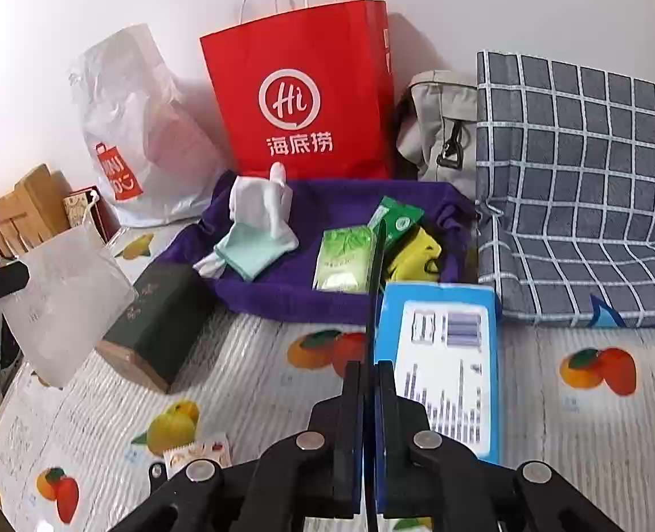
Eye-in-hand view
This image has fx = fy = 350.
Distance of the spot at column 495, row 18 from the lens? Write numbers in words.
fourteen inches
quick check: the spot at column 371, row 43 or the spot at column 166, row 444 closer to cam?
the spot at column 166, row 444
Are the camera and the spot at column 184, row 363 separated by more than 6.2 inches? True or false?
true
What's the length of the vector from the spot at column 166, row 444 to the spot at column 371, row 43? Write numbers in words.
eighteen inches
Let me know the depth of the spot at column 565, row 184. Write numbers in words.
thirteen inches
